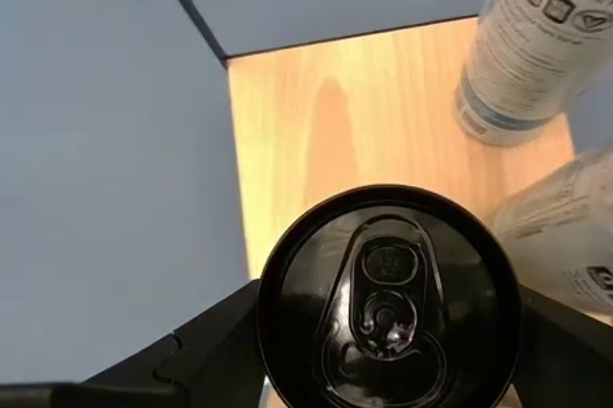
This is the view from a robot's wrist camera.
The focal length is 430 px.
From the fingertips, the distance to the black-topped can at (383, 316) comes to 1.6 cm.
